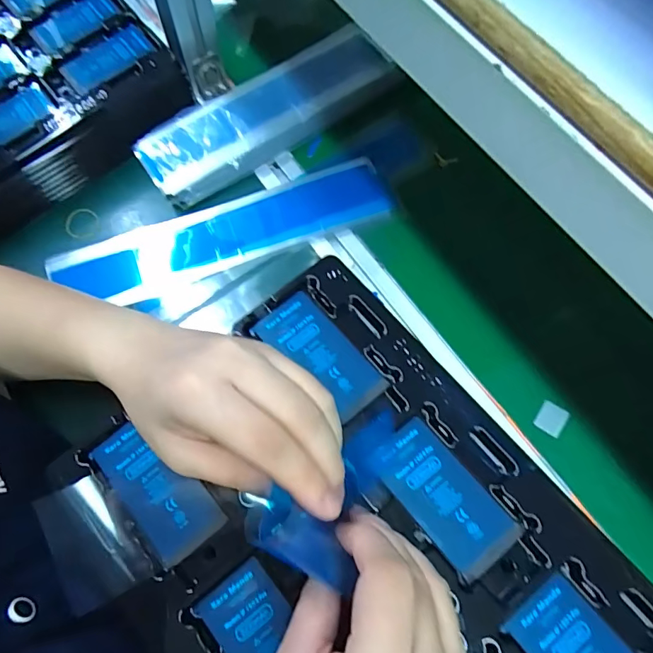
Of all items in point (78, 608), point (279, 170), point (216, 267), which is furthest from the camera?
point (279, 170)

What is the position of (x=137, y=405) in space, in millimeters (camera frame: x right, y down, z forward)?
(-95, 40, 214)

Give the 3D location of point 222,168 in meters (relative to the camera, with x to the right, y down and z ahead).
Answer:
(-0.098, -0.146, 0.421)

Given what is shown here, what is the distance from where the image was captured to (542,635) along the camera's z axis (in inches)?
9.12

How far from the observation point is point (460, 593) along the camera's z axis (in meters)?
0.239

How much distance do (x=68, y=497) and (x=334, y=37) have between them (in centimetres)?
47.5

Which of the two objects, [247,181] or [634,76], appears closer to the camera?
[634,76]

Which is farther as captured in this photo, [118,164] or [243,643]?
[118,164]

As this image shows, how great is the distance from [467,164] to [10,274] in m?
0.412

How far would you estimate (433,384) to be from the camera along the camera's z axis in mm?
272

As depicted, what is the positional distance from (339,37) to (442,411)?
39.8cm

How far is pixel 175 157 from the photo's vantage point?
1.389 ft

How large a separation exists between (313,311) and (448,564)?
0.168m

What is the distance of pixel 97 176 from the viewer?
434 millimetres

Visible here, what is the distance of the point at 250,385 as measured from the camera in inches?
7.41

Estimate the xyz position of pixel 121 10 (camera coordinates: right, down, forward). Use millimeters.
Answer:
(-206, -312, 455)

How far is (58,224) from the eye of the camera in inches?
16.68

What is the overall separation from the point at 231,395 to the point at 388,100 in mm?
393

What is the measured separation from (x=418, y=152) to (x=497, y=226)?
0.108 meters

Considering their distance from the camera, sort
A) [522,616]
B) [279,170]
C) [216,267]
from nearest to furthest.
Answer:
[522,616] → [216,267] → [279,170]

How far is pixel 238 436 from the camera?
176 mm

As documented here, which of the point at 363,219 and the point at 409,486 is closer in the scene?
the point at 409,486

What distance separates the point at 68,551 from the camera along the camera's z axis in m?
0.222
